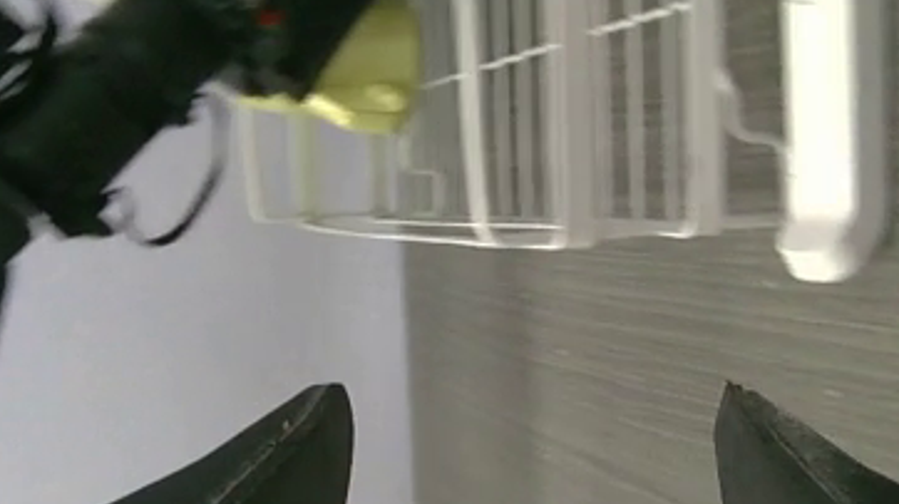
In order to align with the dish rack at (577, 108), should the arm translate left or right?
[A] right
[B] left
A
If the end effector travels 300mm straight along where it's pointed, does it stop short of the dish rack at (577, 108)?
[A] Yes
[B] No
B
